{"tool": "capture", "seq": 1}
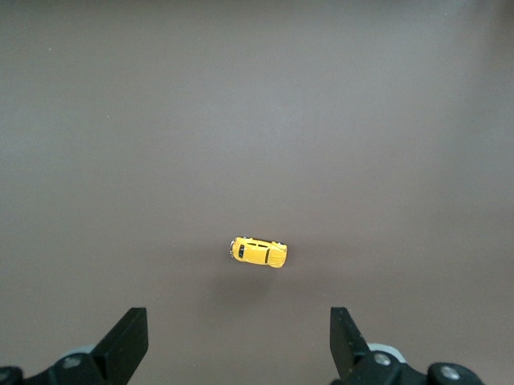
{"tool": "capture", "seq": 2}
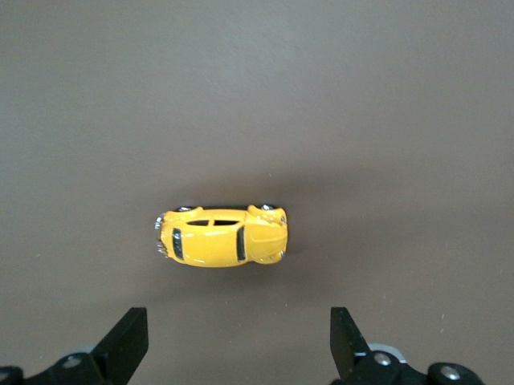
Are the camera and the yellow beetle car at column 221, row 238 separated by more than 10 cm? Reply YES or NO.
YES

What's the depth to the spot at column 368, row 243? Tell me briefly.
Roughly 27.4 cm.

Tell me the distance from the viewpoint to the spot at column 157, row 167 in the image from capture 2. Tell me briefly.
Depth: 25.9 cm.

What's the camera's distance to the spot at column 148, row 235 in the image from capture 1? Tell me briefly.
It's about 62.7 cm away.

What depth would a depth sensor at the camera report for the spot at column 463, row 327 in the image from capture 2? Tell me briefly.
Depth: 29.4 cm.

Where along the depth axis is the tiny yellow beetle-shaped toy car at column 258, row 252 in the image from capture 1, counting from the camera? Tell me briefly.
That's 59.0 cm.

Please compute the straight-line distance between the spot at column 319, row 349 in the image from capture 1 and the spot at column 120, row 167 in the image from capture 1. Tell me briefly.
Best guess: 54.8 cm.

